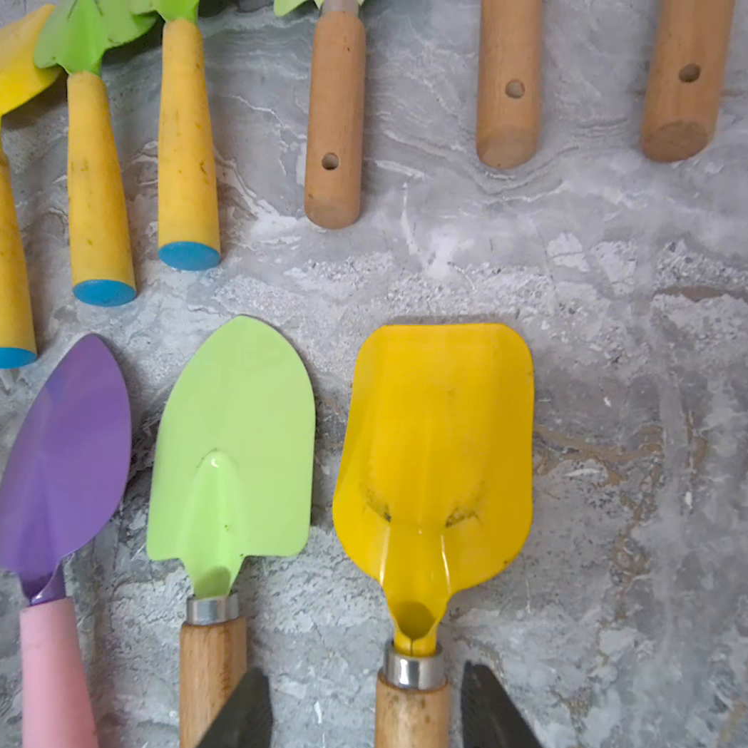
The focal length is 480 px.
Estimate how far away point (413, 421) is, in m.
0.162
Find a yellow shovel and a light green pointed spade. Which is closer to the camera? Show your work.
Yellow shovel: at (434, 479), depth: about 15.1 cm
Light green pointed spade: at (235, 435), depth: about 18.7 cm
Depths: 15.1 < 18.7
Answer: yellow shovel
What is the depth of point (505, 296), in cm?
18.2
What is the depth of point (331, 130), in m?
0.189
